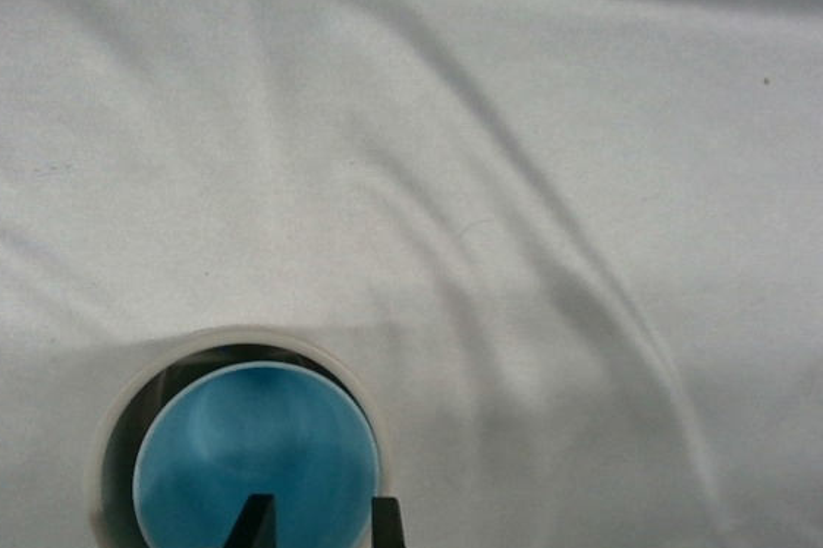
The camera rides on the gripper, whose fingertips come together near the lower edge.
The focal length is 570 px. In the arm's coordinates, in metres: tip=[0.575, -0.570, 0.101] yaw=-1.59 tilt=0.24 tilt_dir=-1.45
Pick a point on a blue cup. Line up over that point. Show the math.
Blue cup: at (260, 425)
Spot straight below the gripper: (291, 469)
Gap right in the image ≈ -0.011 m
Gap up in the image ≈ 0.017 m
Image right, in the arm's axes = (cos(yaw), sin(yaw)) = (cos(-1.59), sin(-1.59)) = (-0.019, -1.000)
Image up, in the arm's axes = (-sin(yaw), cos(yaw)) = (1.000, -0.019)
Move = gap right · image right + gap up · image up = -0.011 · (-0.019, -1.000) + 0.017 · (1.000, -0.019) = (0.017, 0.011) m
Goal = tip + move = (0.575, -0.570) + (0.017, 0.011) = (0.592, -0.559) m
Distance to move = √(0.017² + 0.011²) = 0.02025 m
Lined up to begin with (within 0.02 m)? 0.02025 ≥ 0.02, so no
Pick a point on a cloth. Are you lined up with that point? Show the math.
Cloth: at (527, 192)
Spot straight below the gripper: (291, 469)
Gap right in the image ≈ 0.122 m
Gap up in the image ≈ 0.121 m
Image right, in the arm's axes = (cos(yaw), sin(yaw)) = (cos(-1.59), sin(-1.59)) = (-0.019, -1.000)
Image up, in the arm's axes = (-sin(yaw), cos(yaw)) = (1.000, -0.019)
Move = gap right · image right + gap up · image up = 0.122 · (-0.019, -1.000) + 0.121 · (1.000, -0.019) = (0.119, -0.124) m
Goal = tip + move = (0.575, -0.570) + (0.119, -0.124) = (0.694, -0.694) m
Distance to move = √(0.119² + (-0.124)²) = 0.172 m
Lined up (within 0.02 m)? 0.172 ≥ 0.02, so no
